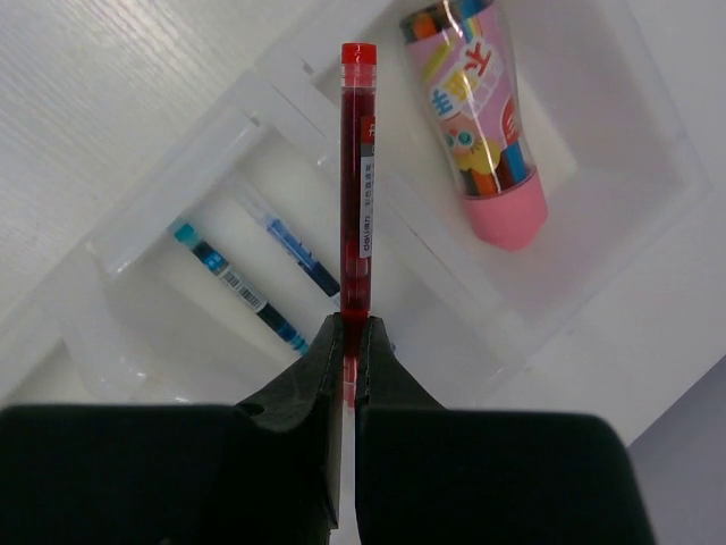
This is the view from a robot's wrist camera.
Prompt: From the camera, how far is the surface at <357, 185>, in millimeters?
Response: The range from the camera to the surface at <357, 185> is 123 millimeters.

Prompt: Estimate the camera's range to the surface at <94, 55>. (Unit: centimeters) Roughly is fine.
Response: The distance from the camera to the surface at <94, 55> is 20 centimeters.

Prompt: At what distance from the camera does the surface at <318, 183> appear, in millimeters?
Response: The surface at <318, 183> is at a depth of 237 millimeters.

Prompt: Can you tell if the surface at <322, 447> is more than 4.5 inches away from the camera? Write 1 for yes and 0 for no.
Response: 0

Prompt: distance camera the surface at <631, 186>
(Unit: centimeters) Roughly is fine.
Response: The estimated depth of the surface at <631, 186> from the camera is 23 centimeters.

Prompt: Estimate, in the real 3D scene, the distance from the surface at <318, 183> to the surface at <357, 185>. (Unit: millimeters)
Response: The surface at <318, 183> and the surface at <357, 185> sit about 118 millimeters from each other.

